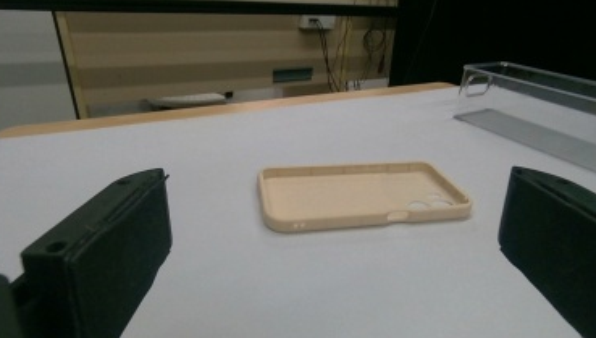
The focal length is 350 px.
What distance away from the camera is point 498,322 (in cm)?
19.4

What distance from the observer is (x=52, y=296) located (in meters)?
0.057

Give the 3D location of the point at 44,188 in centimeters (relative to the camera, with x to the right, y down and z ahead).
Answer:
(-20.4, 1.6, 27.9)

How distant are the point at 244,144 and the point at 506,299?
268 millimetres

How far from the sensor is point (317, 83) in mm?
1765

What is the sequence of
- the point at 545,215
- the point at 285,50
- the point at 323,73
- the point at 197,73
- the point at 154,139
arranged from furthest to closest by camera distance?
1. the point at 323,73
2. the point at 285,50
3. the point at 197,73
4. the point at 154,139
5. the point at 545,215

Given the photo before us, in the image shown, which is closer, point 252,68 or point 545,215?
point 545,215

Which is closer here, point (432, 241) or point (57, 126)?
point (432, 241)

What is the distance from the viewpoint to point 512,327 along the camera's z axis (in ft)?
0.630

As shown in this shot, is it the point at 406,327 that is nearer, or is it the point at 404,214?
the point at 406,327

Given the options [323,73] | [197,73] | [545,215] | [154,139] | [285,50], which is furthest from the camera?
[323,73]

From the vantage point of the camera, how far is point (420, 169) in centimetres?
34.7

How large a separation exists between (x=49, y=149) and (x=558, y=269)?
40.0cm

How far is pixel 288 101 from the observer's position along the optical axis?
591 mm

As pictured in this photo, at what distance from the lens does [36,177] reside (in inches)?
11.59

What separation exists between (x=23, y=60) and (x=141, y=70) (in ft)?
1.201

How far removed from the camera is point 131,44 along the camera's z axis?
1.287 metres

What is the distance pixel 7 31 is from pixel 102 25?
10.72 inches

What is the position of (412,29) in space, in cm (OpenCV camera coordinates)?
(48.7, -59.0, 147.2)

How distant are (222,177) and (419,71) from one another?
1378 millimetres

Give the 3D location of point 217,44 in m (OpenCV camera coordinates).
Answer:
(-0.335, -0.516, 1.435)

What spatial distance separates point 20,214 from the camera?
0.249 metres

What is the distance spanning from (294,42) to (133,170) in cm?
141.3
